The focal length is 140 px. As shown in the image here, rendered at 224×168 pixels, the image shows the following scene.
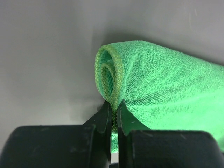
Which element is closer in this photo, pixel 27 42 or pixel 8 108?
pixel 27 42

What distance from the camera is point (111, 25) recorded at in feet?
0.38

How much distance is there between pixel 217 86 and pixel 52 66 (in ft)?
0.62

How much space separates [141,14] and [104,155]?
108 millimetres

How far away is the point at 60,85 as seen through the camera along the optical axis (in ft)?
0.46

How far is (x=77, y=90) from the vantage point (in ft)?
0.48

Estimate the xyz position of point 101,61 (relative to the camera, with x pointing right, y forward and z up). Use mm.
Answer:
(-12, 126, 21)

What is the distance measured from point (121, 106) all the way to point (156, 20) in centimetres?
8.1

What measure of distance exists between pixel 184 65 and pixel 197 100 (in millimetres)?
60

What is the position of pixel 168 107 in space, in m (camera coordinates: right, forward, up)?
(0.064, 0.160, -0.027)

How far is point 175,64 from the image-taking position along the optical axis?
136 mm

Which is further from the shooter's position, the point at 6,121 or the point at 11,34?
the point at 6,121

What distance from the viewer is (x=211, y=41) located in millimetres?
141

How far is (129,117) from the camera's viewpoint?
0.09 meters

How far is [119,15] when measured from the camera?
11.1 cm

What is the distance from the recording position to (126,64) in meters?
0.12

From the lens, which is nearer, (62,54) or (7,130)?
(62,54)
